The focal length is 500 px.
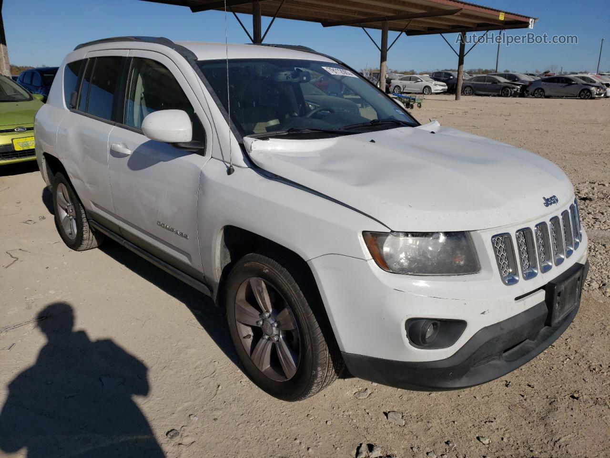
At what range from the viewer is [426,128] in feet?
11.4

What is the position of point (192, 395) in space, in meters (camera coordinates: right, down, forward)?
(-0.64, 0.95, 2.83)

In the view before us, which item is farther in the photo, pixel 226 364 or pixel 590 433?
pixel 226 364

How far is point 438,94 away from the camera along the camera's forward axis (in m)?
36.1

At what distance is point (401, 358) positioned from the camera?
2.15 m

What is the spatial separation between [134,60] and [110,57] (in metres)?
0.48

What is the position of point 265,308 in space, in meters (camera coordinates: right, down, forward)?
(-0.21, 0.43, 2.68)

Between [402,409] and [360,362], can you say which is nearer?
[360,362]

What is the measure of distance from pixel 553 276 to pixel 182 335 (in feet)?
7.75

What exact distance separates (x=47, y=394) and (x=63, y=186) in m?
2.50

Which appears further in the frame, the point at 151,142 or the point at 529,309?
the point at 151,142

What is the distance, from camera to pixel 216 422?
2.62 meters

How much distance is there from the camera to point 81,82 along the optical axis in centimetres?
433

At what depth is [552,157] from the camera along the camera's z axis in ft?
30.2

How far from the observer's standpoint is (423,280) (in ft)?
6.85

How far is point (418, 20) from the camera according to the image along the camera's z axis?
1973 cm

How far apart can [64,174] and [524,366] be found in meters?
4.19

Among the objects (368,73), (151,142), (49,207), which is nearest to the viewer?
(151,142)

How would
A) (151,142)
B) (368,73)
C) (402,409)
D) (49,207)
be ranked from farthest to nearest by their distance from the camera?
(368,73) > (49,207) > (151,142) > (402,409)

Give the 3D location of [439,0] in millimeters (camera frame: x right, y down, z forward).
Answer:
(4126, -7014, 15242)

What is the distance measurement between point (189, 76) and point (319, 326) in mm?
1717

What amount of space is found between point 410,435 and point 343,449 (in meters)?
0.36

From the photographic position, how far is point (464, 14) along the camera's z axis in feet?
60.5
